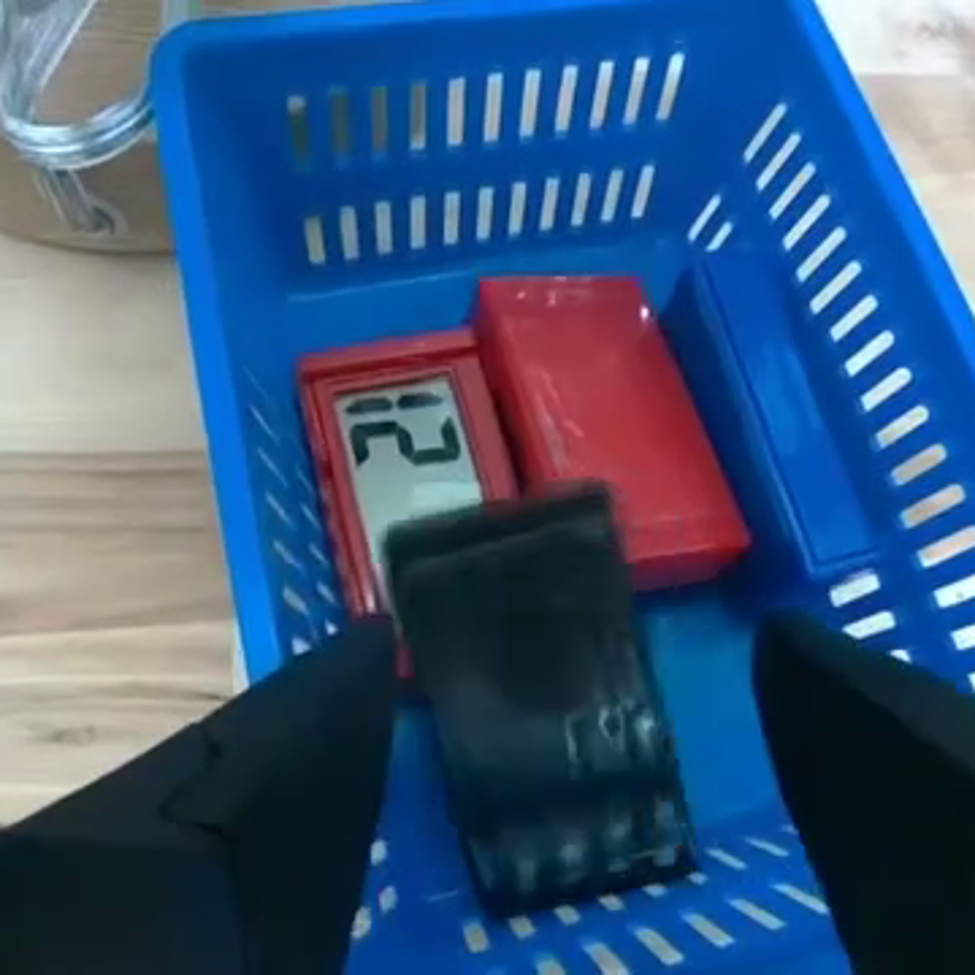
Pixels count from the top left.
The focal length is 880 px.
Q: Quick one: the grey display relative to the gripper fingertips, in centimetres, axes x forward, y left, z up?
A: (5.1, 3.0, 2.5)
